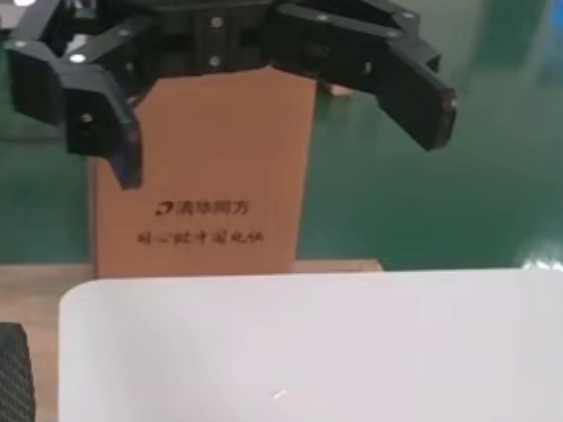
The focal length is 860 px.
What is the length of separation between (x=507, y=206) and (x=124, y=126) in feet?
8.743

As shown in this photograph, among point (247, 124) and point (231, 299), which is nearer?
point (231, 299)

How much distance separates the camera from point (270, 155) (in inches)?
63.99

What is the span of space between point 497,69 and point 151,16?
3.850 m

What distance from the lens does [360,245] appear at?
2595 mm

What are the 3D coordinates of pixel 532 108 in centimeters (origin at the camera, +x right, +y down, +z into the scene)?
(102.6, -41.4, 359.2)

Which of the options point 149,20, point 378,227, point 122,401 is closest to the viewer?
point 149,20

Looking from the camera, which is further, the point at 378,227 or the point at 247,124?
the point at 378,227

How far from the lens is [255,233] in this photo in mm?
1722

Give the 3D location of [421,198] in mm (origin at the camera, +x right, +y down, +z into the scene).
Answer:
(461, -37, 2874)

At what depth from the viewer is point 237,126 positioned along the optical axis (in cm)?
157.0

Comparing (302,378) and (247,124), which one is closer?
(302,378)

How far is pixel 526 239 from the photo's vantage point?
2632mm

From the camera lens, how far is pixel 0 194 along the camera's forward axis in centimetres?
265.4

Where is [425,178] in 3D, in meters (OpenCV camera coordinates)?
(0.496, -0.107, 3.013)

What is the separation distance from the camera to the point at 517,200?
2860 millimetres

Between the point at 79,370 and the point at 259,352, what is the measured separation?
169 mm

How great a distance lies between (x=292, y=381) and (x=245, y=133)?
34.39 inches

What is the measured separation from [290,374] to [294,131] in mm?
881

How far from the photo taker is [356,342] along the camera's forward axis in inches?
32.44

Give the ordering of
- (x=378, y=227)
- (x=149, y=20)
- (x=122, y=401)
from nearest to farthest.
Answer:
(x=149, y=20)
(x=122, y=401)
(x=378, y=227)

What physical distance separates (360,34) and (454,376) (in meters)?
0.530

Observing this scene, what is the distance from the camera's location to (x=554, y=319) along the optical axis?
2.868ft
